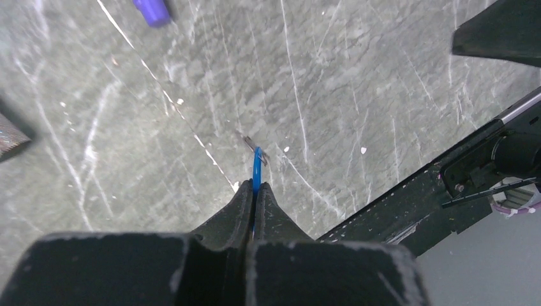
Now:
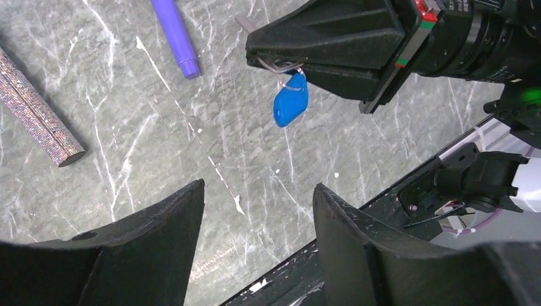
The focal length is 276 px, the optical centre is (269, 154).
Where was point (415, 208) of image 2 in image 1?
[462, 187]
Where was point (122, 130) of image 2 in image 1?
[75, 107]
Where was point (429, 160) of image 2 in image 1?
[487, 125]
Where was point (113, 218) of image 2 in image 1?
[86, 219]
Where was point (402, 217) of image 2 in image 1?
[443, 198]
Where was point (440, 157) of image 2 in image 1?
[503, 120]
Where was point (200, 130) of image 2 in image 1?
[180, 101]
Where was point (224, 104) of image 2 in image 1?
[210, 61]
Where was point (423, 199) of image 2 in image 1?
[474, 176]
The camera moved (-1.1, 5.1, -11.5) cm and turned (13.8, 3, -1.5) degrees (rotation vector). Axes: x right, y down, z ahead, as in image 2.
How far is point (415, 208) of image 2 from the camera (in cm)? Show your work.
Same point in image 1: (462, 187)
Lens distortion: small
With the camera's turn undone = (462, 187) rotated by (-13.8, -3, 1.5) degrees = (450, 260)
Parallax in y = 260 - 208 = 52 px
Pixels from centre = 260 - 154 = 106 px
Depth = (focal length * move down - pixels from centre * move ahead) / parallax = (276 * 5.1 - 106 * (-11.5)) / 52 = (1407.6 - (-1219)) / 52 = 2626.6 / 52 = 50.5 cm
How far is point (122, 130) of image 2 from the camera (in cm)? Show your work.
Same point in image 1: (75, 107)
Lens distortion: small
With the camera's turn undone = (75, 107) rotated by (-13.8, -3, 1.5) degrees = (56, 168)
Parallax in x = 56 - 122 = -66 px
Pixels from centre = 56 - 269 = -213 px
Depth = (focal length * move right - pixels from centre * move ahead) / parallax = (276 * (-1.1) - (-213) * (-11.5)) / (-66) = (-303.6 - 2449.5) / (-66) = -2753.1 / (-66) = 41.7 cm
